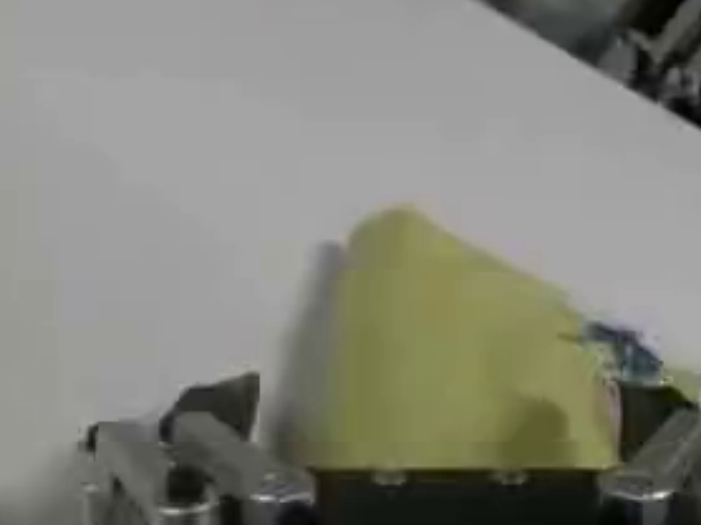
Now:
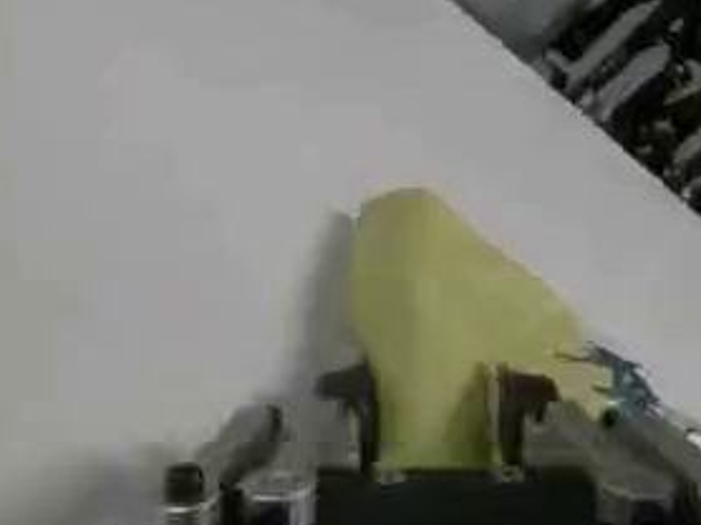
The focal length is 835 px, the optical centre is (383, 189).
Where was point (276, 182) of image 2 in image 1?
[353, 228]
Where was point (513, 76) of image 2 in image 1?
[578, 79]
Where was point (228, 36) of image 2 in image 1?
[297, 101]
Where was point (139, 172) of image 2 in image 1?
[233, 241]
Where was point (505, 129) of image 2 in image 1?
[573, 134]
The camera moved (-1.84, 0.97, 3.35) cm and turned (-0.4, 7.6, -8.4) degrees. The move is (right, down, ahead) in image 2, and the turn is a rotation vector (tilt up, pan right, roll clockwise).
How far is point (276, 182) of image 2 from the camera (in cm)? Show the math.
Same point in image 1: (353, 228)
Lens distortion: small
With the camera's turn undone = (353, 228) rotated by (0.4, -7.6, 8.4) degrees = (236, 210)
Parallax in x = 236 - 276 = -40 px
Pixels from centre = 236 - 383 = -147 px
Depth = (focal length × move right - pixels from centre × move ahead) / parallax = (835 × (-1.84) - (-147) × 3.35) / (-40) = (-1536.4 - (-492.45)) / (-40) = -1043.95 / (-40) = 26.1 cm
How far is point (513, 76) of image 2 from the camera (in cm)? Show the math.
Same point in image 1: (578, 79)
Lens distortion: small
With the camera's turn undone = (578, 79) rotated by (0.4, -7.6, 8.4) degrees = (479, 97)
Parallax in x = 479 - 513 = -34 px
Pixels from centre = 479 - 383 = 96 px
Depth = (focal length × move right - pixels from centre × move ahead) / parallax = (835 × (-1.84) - 96 × 3.35) / (-34) = (-1536.4 - 321.6) / (-34) = -1858 / (-34) = 54.6 cm
